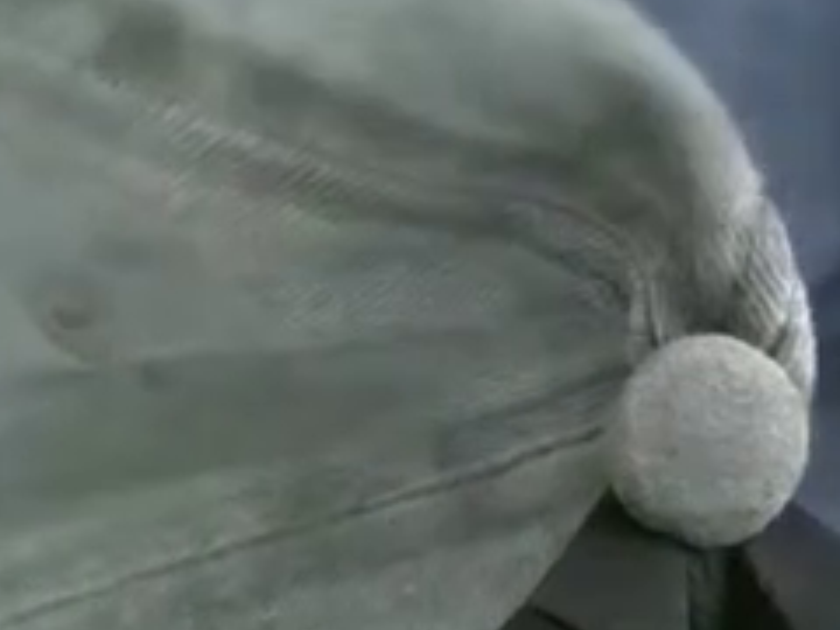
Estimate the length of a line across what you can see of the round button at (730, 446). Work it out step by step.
Real size ≈ 1.6 cm
Edges: (616, 408), (802, 470)
Size in pixels = √((802 − 616)² + (470 − 408)²) = 196 px
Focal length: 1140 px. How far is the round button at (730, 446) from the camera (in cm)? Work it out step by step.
Distance = focal length × real size / size in pixels = 1140 × 1.6 / 196 = 9.3 cm
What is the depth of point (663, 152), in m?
0.11
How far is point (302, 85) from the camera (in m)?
0.12
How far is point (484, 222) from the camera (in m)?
0.12
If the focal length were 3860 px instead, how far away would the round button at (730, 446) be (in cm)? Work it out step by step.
Distance = focal length × real size / size in pixels = 3860 × 1.6 / 196 = 31.5 cm
